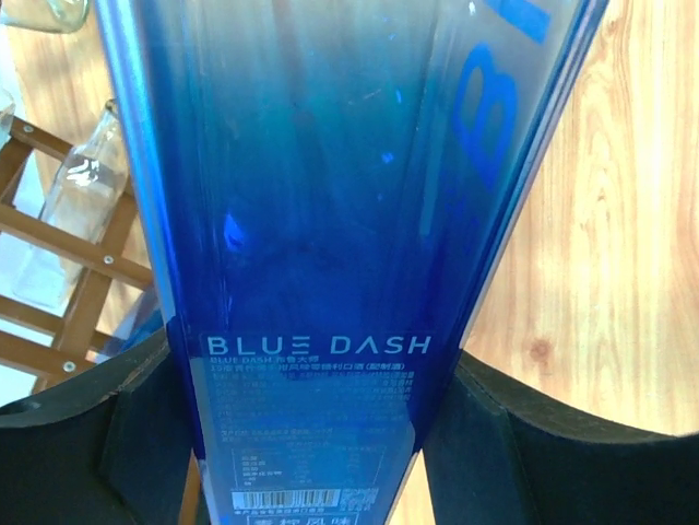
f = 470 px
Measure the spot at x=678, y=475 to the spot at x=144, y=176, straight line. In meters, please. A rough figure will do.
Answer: 0.07 m
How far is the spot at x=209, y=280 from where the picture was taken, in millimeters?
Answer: 81 mm
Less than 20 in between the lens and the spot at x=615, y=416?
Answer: yes
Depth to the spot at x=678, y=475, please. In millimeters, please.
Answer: 47 mm
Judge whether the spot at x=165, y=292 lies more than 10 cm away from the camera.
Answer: no
